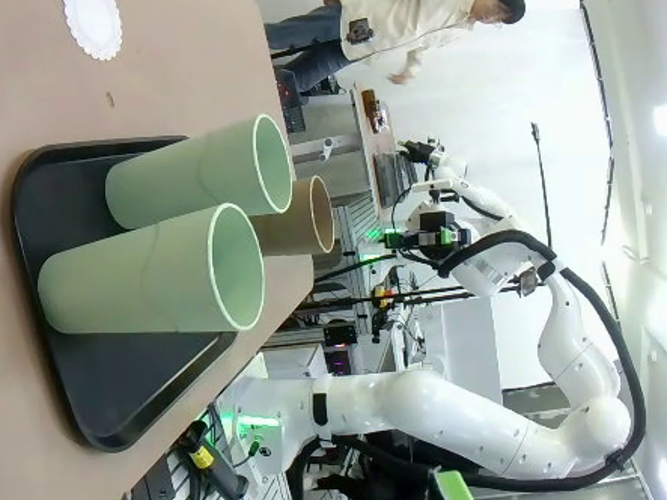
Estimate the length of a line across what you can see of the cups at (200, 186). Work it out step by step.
Actual size ≈ 17.3 cm
Opposite edges: (112, 215), (290, 157)
Size in pixels = √((290 - 112)² + (215 - 157)²) = 187 px
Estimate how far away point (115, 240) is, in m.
0.374
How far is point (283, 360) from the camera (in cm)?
239.7
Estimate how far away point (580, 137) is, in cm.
295.1
